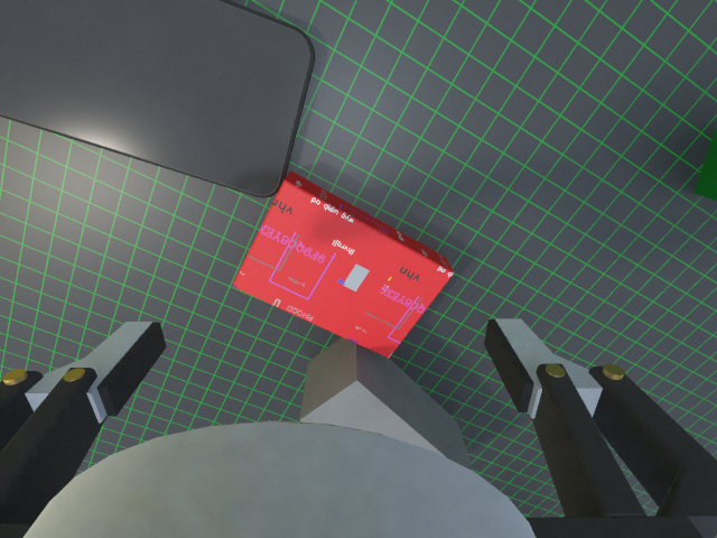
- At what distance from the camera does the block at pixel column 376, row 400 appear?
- Somewhere near 194 millimeters.
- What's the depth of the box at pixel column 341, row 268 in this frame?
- The camera is 188 millimeters from the box at pixel column 341, row 268.
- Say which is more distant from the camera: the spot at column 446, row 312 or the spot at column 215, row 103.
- The more distant is the spot at column 446, row 312.
